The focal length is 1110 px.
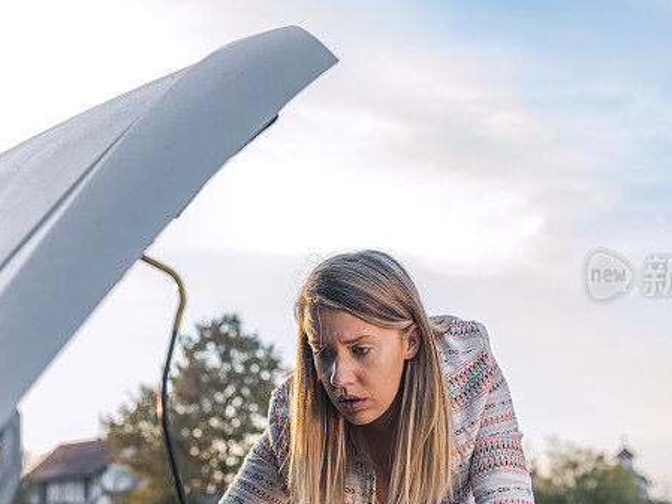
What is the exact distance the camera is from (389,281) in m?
2.24

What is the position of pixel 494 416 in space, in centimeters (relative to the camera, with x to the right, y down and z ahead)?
(33, 34, 229)

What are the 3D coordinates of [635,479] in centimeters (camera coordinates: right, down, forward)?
(499, 379, 1856)

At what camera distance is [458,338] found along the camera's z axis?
240 centimetres

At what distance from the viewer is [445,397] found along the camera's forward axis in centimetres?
226

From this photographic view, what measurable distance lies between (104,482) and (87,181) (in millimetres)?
13883

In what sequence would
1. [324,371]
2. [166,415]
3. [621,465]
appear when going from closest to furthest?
[166,415]
[324,371]
[621,465]

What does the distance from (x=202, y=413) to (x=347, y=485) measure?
1151cm

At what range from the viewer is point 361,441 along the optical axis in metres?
2.38

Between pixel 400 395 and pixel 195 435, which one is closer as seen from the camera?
pixel 400 395

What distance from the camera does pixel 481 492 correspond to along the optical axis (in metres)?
2.16

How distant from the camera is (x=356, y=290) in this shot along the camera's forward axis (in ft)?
7.13

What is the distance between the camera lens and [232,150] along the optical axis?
1377 mm

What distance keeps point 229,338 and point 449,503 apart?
40.0 feet

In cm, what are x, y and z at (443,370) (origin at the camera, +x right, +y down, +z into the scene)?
(22, 24, 230)

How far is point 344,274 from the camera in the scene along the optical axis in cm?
219

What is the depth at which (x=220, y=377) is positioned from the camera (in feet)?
46.4

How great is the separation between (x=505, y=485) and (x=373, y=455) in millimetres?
355

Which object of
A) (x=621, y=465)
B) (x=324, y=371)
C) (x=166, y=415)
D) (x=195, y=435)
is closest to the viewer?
(x=166, y=415)

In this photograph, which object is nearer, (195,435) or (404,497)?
(404,497)

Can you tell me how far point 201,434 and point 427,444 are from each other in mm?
11452

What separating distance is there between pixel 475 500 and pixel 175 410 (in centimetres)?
1191

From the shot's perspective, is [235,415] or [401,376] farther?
[235,415]
